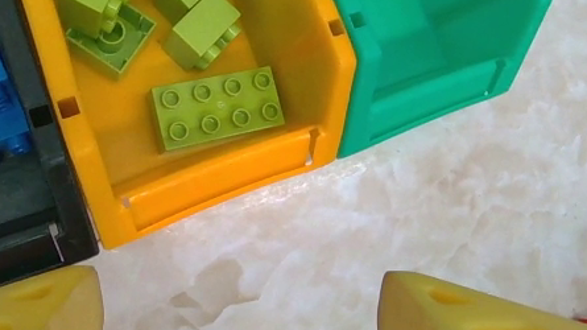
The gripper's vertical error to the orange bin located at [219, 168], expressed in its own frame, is 5.4 cm down.
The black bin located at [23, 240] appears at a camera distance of 20.3 cm.
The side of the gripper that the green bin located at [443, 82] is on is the right.
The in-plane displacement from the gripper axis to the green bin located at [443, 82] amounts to 10.7 cm to the right and 3.7 cm down.
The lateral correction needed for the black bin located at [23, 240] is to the left.
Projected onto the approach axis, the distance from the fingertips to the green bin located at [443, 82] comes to 18.2 cm.
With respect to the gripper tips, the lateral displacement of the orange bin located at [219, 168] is 0.9 cm to the left.
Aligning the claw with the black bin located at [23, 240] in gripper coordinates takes 8.6 cm to the left and 6.5 cm down.
